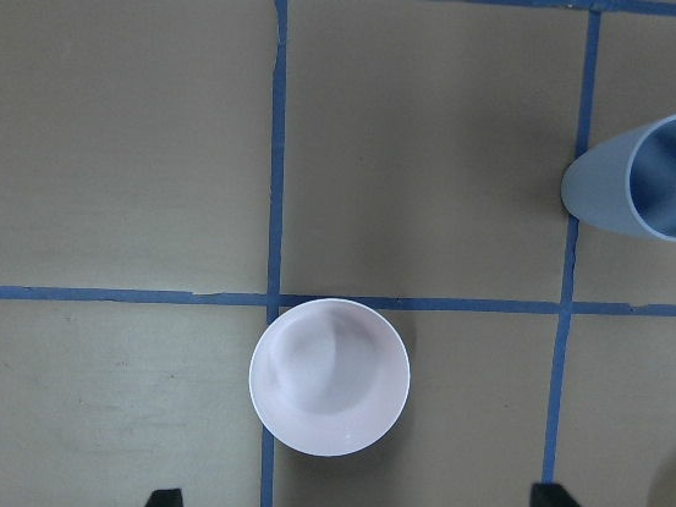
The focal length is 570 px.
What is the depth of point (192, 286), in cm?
45.0
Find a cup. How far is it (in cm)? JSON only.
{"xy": [611, 194], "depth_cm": 37.1}
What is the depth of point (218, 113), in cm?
43.3
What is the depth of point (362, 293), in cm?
45.8
